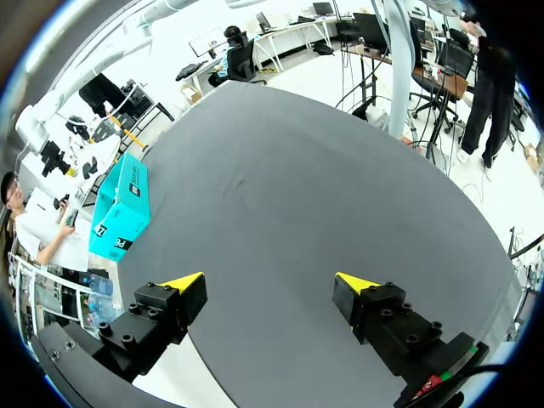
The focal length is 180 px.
- I'd like the distance from the camera to the spot at (337, 265). Report lengths in centimetres. Return JSON.
- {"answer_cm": 27.9}
- Compute the depth of the spot at (310, 83) in camera coordinates. Report lengths in centimetres. Return JSON.
- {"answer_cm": 194.0}
- Which is nearer to us in this shot, the spot at (300, 344) or the spot at (351, 97)? Return JSON.
- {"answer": "spot at (300, 344)"}
- Depth-wise, the spot at (212, 83) or the spot at (124, 211): which comes first? Return JSON.
- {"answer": "spot at (124, 211)"}
- Measure the straight-line distance from the spot at (212, 83) to the spot at (351, 97). Report lengths in centimetres. Return JSON.
- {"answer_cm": 196.5}
- The spot at (315, 296) is how far from the camera? Report lengths in centimetres. Return JSON.
- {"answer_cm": 26.9}
